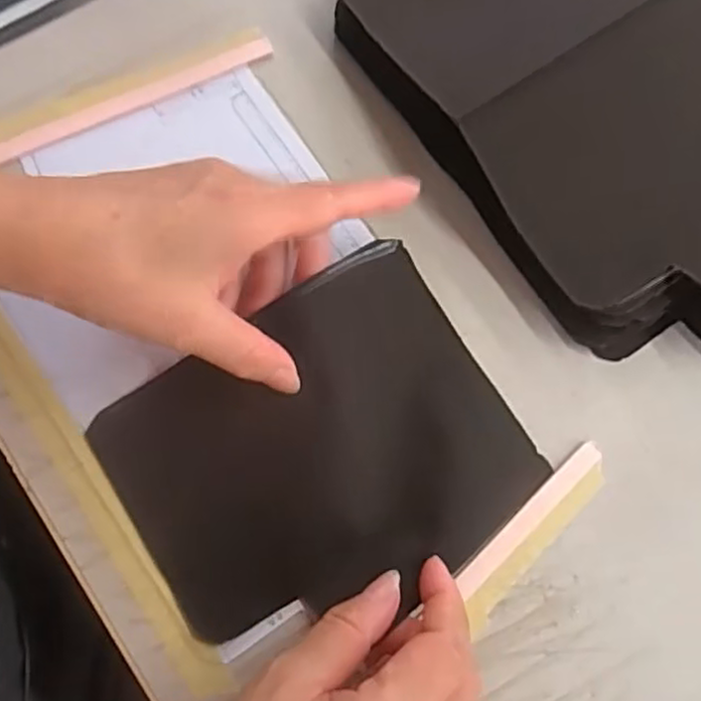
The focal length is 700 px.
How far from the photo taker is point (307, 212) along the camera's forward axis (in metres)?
0.279

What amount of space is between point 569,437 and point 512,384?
3.5 centimetres

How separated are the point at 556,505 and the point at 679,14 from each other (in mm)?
227

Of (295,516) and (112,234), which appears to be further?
(295,516)

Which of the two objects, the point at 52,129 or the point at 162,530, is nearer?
the point at 162,530

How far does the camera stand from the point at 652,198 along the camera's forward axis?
32.7cm

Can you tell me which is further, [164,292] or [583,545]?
[583,545]

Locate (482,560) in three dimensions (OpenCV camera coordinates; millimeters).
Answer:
(58, 94, 312)

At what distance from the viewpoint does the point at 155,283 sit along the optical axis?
0.840ft

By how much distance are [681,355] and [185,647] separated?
0.870 ft

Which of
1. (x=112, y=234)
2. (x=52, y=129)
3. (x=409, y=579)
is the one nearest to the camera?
(x=112, y=234)

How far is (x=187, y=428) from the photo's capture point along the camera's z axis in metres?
0.318

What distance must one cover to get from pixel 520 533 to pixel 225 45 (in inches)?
11.03

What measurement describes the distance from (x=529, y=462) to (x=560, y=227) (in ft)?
0.354

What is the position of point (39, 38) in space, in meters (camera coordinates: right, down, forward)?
(-0.160, -0.159, 0.358)

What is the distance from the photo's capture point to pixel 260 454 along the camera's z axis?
0.317 meters

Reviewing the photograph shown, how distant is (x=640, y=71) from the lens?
32.6 cm

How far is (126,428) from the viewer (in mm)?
316

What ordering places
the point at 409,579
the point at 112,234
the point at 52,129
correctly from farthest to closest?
the point at 52,129
the point at 409,579
the point at 112,234

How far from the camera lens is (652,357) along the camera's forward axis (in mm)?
341

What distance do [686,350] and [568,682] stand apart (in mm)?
163

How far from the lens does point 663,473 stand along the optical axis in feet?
1.089

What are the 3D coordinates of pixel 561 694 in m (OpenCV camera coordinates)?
(0.092, 0.152, 0.307)
